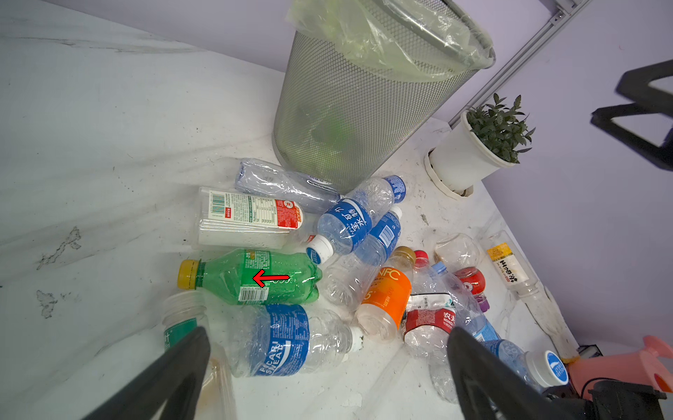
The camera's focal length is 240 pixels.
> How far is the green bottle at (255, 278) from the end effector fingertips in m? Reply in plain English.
The gap between the jaw tips and the green bottle at (255, 278) is about 0.192 m.
